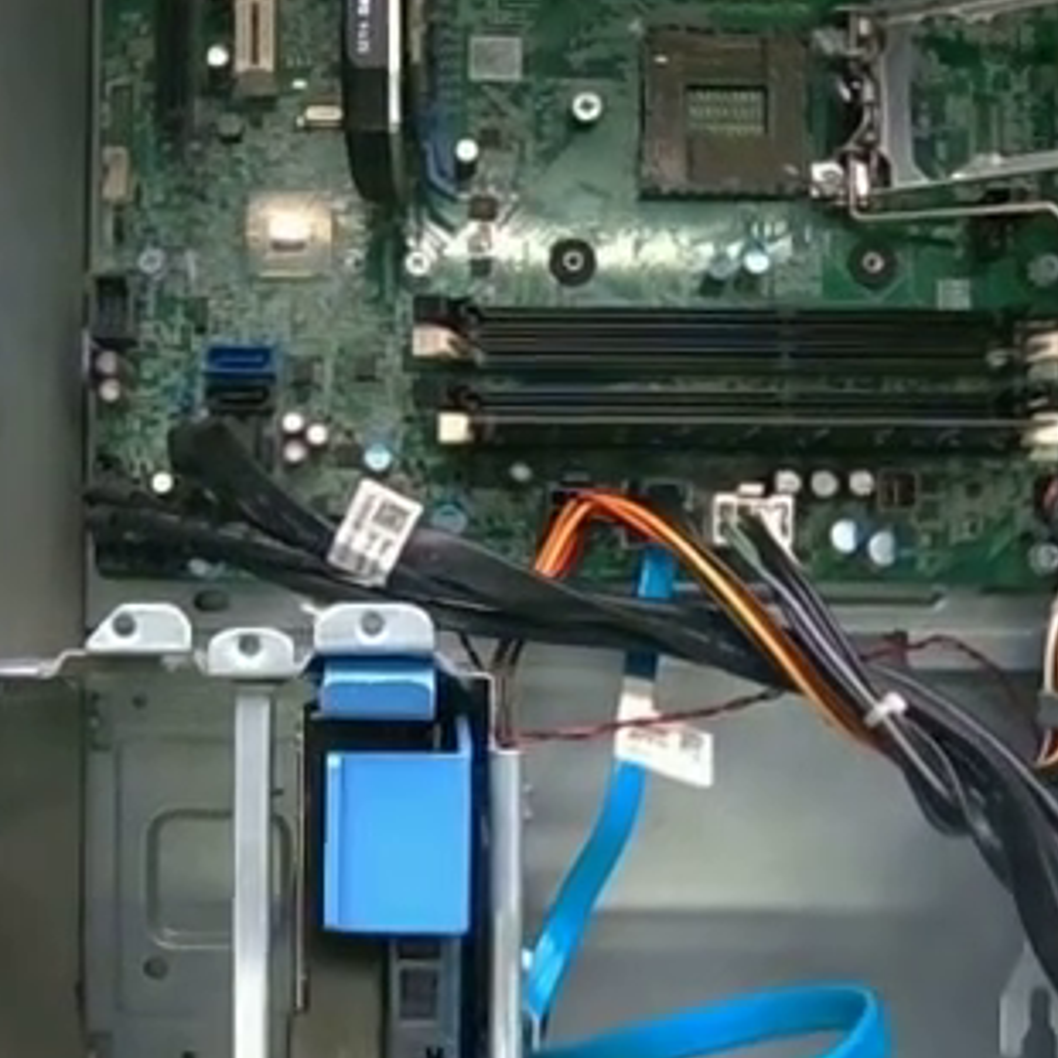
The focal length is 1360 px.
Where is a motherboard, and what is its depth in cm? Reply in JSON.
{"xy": [558, 148], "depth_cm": 33.9}
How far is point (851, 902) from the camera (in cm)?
35.5
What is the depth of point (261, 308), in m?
0.339
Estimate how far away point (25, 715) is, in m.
0.301
